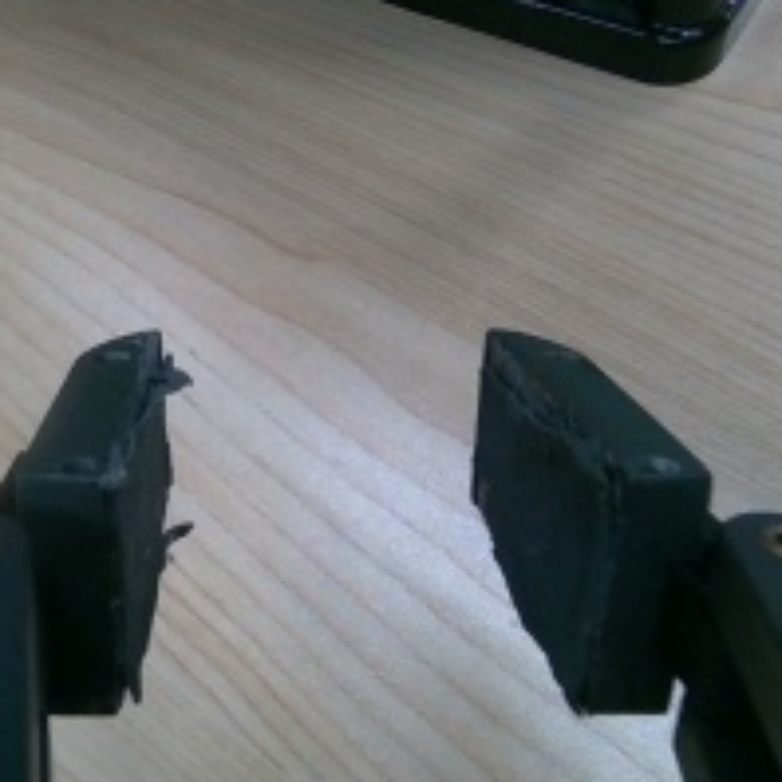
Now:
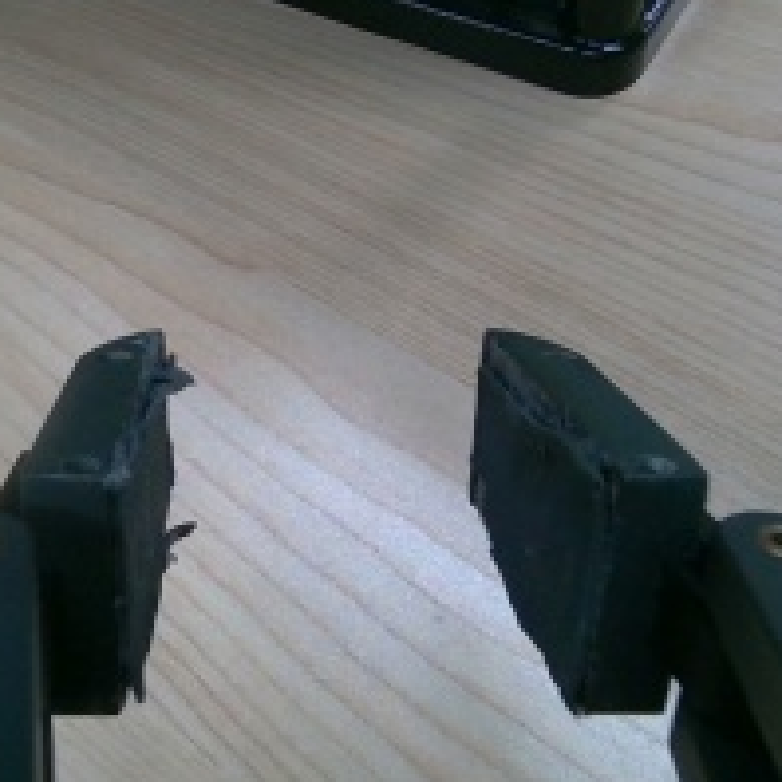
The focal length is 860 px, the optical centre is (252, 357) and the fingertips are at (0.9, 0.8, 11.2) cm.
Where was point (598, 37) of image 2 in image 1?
[677, 23]
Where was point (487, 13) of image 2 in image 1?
out of view
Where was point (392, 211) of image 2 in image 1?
[461, 202]
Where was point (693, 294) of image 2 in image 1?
[780, 290]
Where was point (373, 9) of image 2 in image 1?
out of view
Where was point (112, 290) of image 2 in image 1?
[169, 280]
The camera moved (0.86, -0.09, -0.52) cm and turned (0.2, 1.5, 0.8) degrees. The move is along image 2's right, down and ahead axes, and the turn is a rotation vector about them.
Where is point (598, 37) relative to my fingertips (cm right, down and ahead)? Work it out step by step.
Same point in image 1: (677, 23)
Lens distortion: small
Without the rotation = (677, 23) rotated by (-0.2, -1.5, -0.8) degrees = (644, 25)
Shift in x = 644 - 598 = 46 px
Pixels from centre = 644 - 252 = 392 px
Depth = (focal length × move right - pixels from centre × move ahead) / shift = (860 × 0.86 - 392 × (-0.52)) / 46 = (739.6 - (-203.84)) / 46 = 943.44 / 46 = 20.5 cm
Right of the camera = (x - centre x) × depth / focal length = (598 - 252) × 20.5 / 860 = 8.2 cm
Down from the camera = (y - centre y) × depth / focal length = (37 - 357) × 20.5 / 860 = -7.6 cm
From the fingertips = (right, down, depth) - fingertips = (8.2, -7.6, 20.5) - (0.9, 0.8, 11.2) = (7.3, -8.4, 9.3) cm
Would the fingertips close on that exact spot? no
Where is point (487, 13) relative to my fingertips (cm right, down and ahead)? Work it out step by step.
Same point in image 1: out of view, so can't triangulate
Estimated depth ≈ 20.8 cm
Right of the camera = (x - centre x) × depth / focal length = (487 - 252) × 20.8 / 860 = 5.7 cm
Down from the camera = (y - centre y) × depth / focal length = (13 - 357) × 20.8 / 860 = -8.3 cm
From the fingertips = (right, down, depth) - fingertips = (5.7, -8.3, 20.8) - (0.9, 0.8, 11.2) = (4.8, -9.1, 9.6) cm
Would the fingertips close on that exact spot? no
